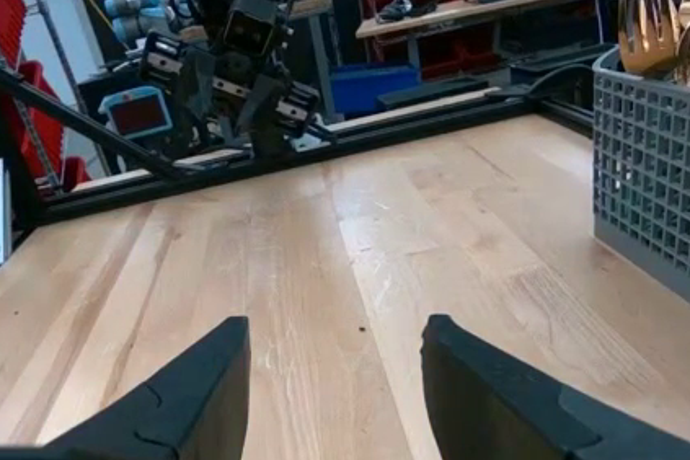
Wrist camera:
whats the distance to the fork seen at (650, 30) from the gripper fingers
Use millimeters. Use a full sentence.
The distance from the fingertips to the fork seen at (650, 30) is 329mm.
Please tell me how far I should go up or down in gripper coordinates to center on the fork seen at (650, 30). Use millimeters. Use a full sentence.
For the arm to point straight at the fork seen at (650, 30), its up/down shift in the gripper's own frame is 70mm up.
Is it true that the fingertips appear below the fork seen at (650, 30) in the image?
Yes.
